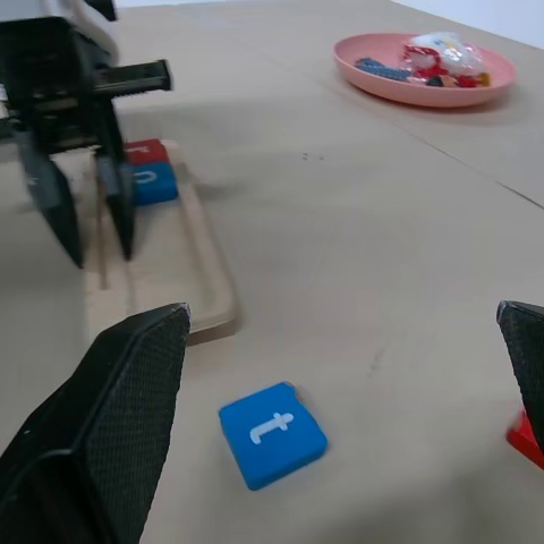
The estimated width of the blue block seen at (275, 436) is 3.0cm.
Out of the blue block seen at (275, 436) and the red block seen at (144, 152), closest to the camera is the blue block.
